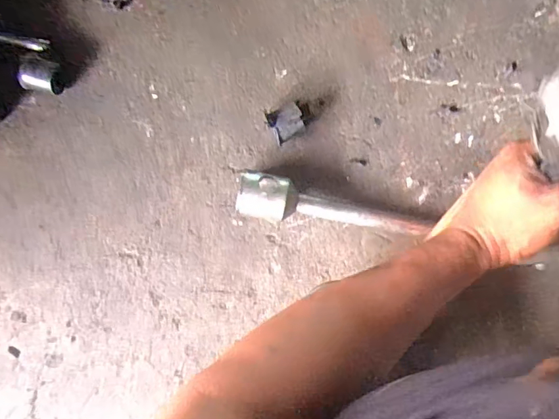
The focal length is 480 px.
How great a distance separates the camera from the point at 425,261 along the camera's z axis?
14.45 inches

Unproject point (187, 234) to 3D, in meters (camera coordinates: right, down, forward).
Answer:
(-0.118, 0.033, 0.623)

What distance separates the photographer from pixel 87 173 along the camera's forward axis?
0.628 meters

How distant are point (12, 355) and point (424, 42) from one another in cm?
67.0

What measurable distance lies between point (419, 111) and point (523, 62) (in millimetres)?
139

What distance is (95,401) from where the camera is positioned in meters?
0.636

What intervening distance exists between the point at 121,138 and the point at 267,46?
0.220 meters

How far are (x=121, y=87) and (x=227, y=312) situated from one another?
0.319 meters

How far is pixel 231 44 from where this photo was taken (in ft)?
1.984

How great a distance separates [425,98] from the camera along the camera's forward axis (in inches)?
23.38

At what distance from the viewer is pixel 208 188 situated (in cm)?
61.7

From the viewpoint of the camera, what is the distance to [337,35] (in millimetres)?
598

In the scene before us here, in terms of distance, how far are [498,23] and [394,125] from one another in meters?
0.173

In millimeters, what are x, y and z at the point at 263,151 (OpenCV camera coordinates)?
(-21, -74, 614)

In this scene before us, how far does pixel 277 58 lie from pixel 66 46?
26.8 cm

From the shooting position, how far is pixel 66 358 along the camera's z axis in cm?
64.4

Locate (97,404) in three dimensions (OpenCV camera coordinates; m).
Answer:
(-0.240, 0.257, 0.634)

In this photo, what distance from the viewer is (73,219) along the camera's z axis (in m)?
0.631
